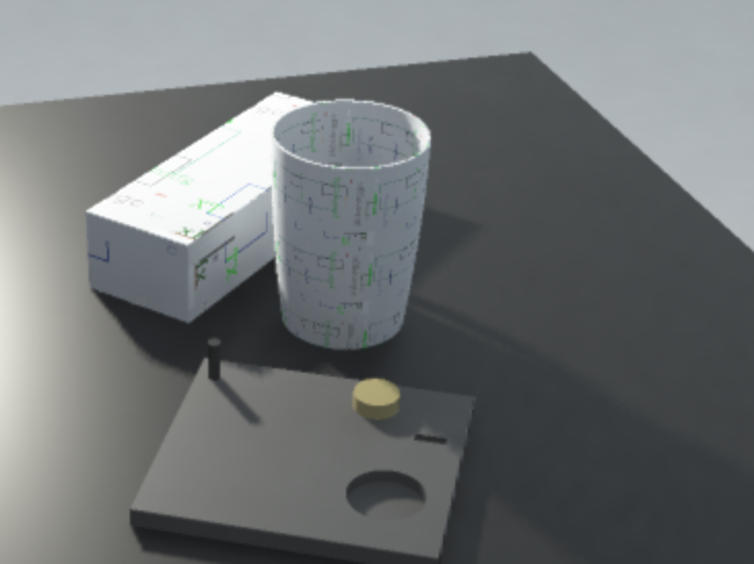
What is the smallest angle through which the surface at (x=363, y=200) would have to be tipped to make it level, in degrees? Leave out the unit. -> 88
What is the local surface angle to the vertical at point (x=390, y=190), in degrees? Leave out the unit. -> 2
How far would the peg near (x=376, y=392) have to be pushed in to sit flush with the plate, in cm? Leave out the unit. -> 1.0
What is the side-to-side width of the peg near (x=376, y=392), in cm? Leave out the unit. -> 2.7
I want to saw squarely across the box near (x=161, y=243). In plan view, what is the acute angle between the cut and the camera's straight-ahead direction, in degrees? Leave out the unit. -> 61
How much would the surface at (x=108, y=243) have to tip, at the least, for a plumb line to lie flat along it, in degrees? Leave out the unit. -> 0
